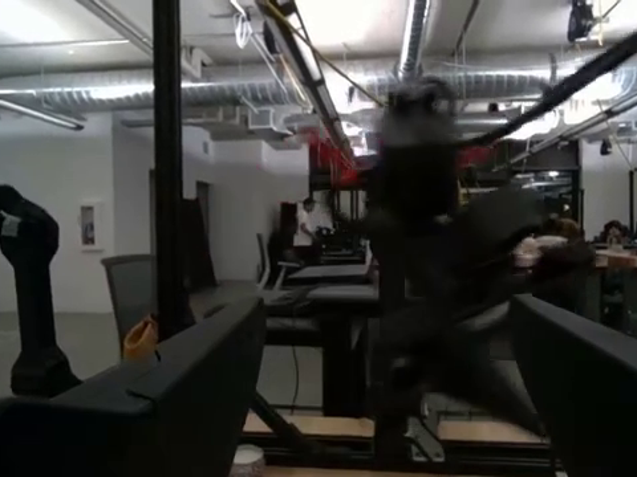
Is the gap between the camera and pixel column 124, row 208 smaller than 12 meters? yes
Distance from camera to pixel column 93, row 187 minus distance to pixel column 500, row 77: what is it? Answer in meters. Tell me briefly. 1.25 meters more distance.
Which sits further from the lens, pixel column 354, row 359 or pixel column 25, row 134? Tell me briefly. Probably pixel column 25, row 134.
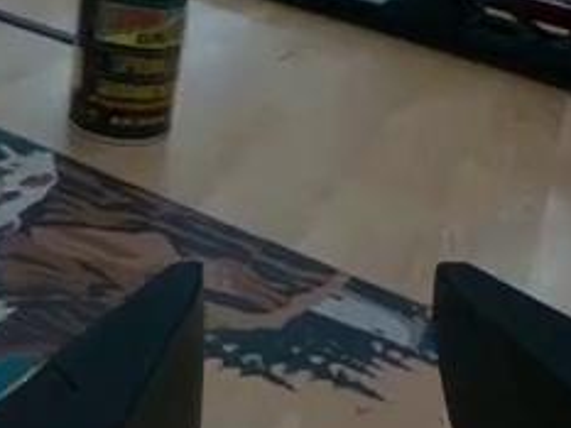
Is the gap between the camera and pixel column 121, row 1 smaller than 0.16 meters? no
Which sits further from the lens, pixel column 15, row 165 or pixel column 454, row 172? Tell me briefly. Probably pixel column 454, row 172.
